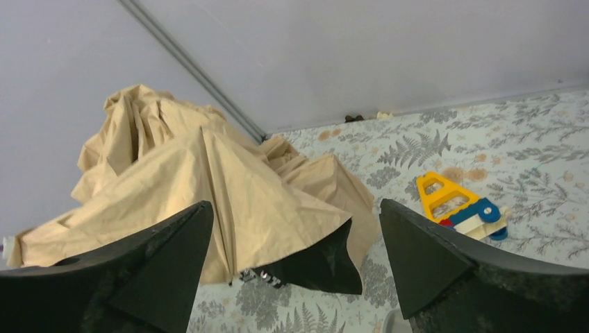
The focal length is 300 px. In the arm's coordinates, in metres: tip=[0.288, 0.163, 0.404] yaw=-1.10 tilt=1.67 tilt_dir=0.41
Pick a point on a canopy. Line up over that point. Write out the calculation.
Canopy: at (208, 187)
Going straight down, the gripper lands: below the image
Gap right in the image ≈ -0.096 m
Gap up in the image ≈ 0.074 m
Image right, in the arm's axes = (cos(yaw), sin(yaw)) = (cos(-1.10), sin(-1.10)) = (0.454, -0.891)
Image up, in the arm's axes = (-sin(yaw), cos(yaw)) = (0.891, 0.454)
Move = gap right × image right + gap up × image up = -0.096 × (0.454, -0.891) + 0.074 × (0.891, 0.454) = (0.022, 0.119) m
Target = tip + move = (0.288, 0.163) + (0.022, 0.119) = (0.310, 0.282) m
Length of the move = √(0.022² + 0.119²) = 0.121 m
Lined up before the move (within 0.02 m)? 0.121 ≥ 0.02, so no
